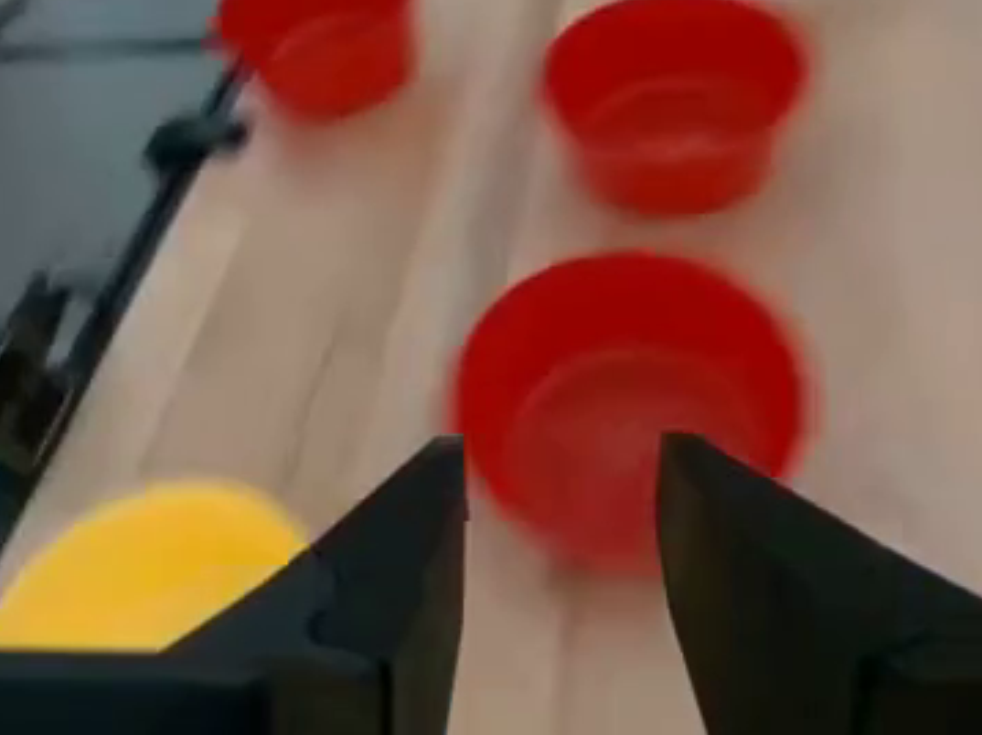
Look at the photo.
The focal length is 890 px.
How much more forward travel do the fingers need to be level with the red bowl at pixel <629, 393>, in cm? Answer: 20.9 centimetres
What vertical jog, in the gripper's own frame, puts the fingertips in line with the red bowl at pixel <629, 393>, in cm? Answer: Down: 8.9 centimetres
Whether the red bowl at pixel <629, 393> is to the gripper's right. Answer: Yes
